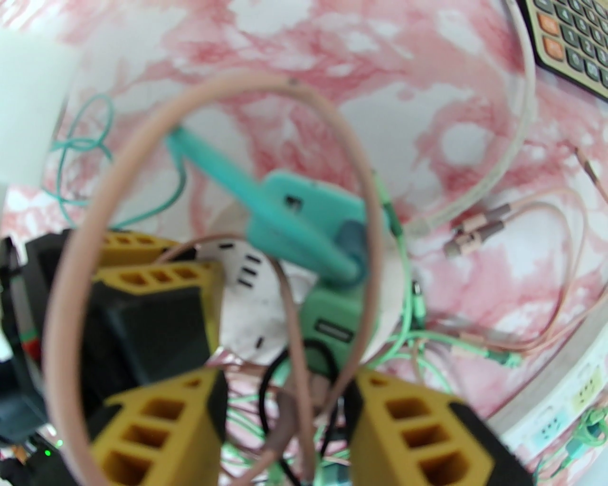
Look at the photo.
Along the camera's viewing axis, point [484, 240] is 14.7 cm out.
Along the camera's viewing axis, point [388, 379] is 7.6 cm out.
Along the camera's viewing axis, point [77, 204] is 19.3 cm out.
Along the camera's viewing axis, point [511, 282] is 15.2 cm out.
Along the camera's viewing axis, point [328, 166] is 16.2 cm out.
